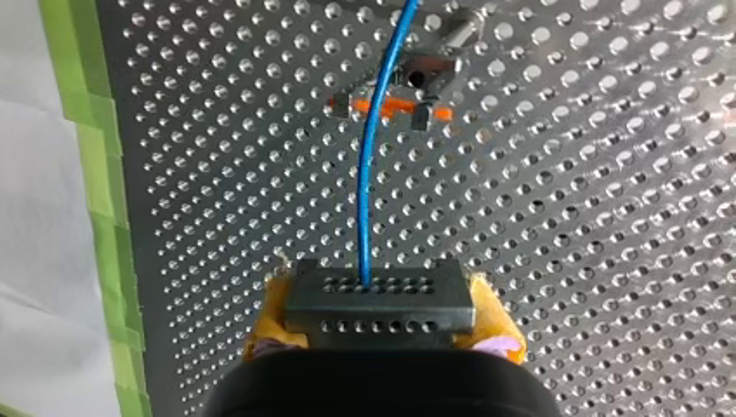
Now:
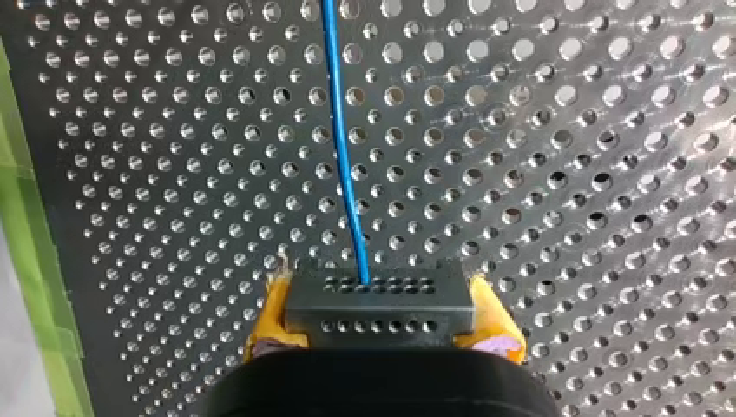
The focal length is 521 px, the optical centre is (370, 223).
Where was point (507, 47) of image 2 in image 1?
[486, 224]
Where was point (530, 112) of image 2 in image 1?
[496, 264]
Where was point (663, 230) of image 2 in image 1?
[575, 350]
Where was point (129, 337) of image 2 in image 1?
[184, 344]
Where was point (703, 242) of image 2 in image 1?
[600, 362]
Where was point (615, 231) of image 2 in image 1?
[543, 344]
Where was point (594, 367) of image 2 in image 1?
out of view
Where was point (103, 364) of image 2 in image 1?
[160, 357]
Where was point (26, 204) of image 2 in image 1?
[118, 243]
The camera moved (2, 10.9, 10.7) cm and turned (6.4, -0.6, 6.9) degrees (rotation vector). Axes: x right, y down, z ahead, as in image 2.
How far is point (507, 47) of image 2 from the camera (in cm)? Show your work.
Same point in image 1: (486, 224)
Lens distortion: small
With the camera's turn undone = (486, 224) rotated by (-6.4, 0.6, -6.9) degrees = (495, 268)
Parallax in y = 268 − 47 = 221 px
Pixels from centre = 268 − 223 = 45 px
Depth = (focal length × move down − pixels from centre × move ahead) / parallax = (521 × 10.9 − 45 × 10.7) / 221 = (5678.9 − 481.5) / 221 = 5197.4 / 221 = 23.5 cm
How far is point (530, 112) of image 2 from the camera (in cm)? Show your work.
Same point in image 1: (496, 264)
Lens distortion: small
With the camera's turn undone = (496, 264) rotated by (-6.4, 0.6, -6.9) degrees = (511, 307)
Parallax in y = 307 − 112 = 195 px
Pixels from centre = 307 − 223 = 84 px
Depth = (focal length × move down − pixels from centre × move ahead) / parallax = (521 × 10.9 − 84 × 10.7) / 195 = (5678.9 − 898.8) / 195 = 4780.1 / 195 = 24.5 cm
